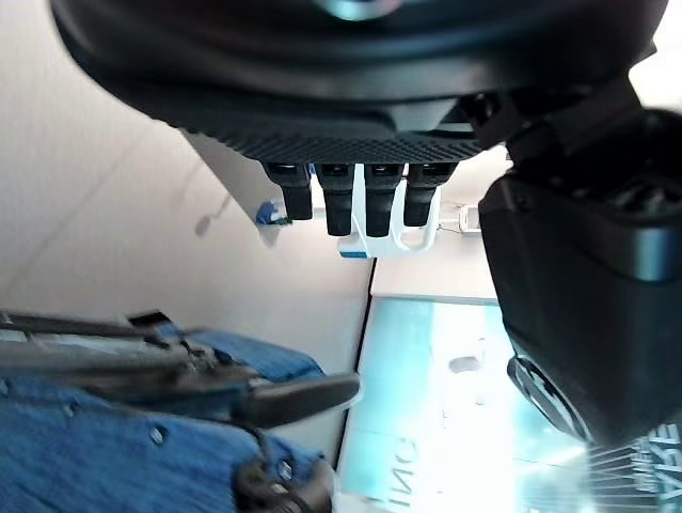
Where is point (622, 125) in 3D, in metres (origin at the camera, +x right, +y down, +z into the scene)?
(0.043, -0.020, 0.048)

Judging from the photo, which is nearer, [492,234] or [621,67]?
[621,67]

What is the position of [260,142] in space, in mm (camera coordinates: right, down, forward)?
(-18, -26, 75)

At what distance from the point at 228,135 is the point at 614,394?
91 millimetres

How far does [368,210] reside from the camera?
0.557ft

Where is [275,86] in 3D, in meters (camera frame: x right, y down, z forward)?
(-0.010, -0.027, 0.052)

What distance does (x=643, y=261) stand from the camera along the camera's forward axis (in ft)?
0.148

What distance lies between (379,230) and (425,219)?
29 millimetres

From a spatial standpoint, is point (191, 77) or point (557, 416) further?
point (557, 416)

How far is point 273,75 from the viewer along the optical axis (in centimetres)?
5.1

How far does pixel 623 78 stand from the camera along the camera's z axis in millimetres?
47

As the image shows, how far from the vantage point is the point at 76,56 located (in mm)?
50

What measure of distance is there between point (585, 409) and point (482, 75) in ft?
0.231

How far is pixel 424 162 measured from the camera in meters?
0.091

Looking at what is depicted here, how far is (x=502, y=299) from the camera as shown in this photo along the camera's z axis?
78mm

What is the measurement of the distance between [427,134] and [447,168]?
2.35 inches

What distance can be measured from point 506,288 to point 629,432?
0.036 m

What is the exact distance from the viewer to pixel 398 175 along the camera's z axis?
0.443 ft

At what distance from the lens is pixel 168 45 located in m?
0.047

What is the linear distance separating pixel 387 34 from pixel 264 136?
3.3cm

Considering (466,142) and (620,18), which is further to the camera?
(466,142)
